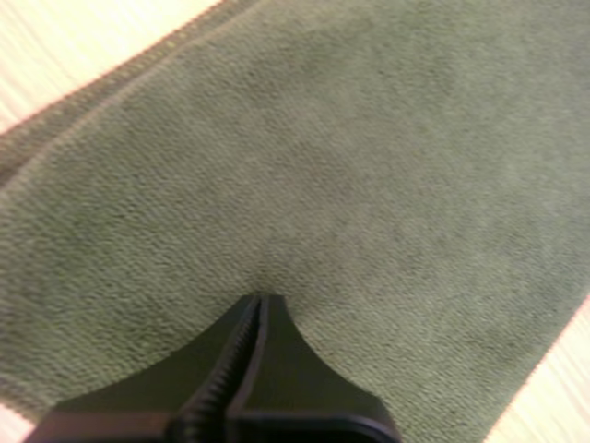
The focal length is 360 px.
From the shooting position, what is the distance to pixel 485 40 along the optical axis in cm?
15.0

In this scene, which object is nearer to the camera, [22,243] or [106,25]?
[22,243]

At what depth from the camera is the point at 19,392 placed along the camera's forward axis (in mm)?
97

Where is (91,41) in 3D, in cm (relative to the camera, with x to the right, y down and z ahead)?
(-7.2, -6.1, 12.2)

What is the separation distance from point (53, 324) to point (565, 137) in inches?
8.28

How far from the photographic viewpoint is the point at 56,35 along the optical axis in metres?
0.119

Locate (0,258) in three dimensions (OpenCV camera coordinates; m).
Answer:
(-0.082, 0.011, 0.097)

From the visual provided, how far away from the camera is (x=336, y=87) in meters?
0.130

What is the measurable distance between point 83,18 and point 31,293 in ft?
0.303

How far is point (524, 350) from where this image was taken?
0.494 feet

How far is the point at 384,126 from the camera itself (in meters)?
0.135

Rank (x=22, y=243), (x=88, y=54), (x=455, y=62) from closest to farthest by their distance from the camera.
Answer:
(x=22, y=243), (x=88, y=54), (x=455, y=62)

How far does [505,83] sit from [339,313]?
0.396ft

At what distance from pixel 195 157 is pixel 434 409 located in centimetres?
12.6

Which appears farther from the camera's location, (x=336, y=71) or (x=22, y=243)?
(x=336, y=71)

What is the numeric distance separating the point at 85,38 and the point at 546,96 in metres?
0.187

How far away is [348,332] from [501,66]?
12.9 centimetres

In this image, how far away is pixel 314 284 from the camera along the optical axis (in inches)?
4.87

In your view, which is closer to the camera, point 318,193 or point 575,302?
point 318,193

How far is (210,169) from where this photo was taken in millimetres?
115

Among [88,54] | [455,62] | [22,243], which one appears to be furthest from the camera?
[455,62]

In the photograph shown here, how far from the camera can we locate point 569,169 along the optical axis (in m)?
0.161

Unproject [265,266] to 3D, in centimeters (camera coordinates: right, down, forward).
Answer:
(-1.2, 1.6, 11.9)
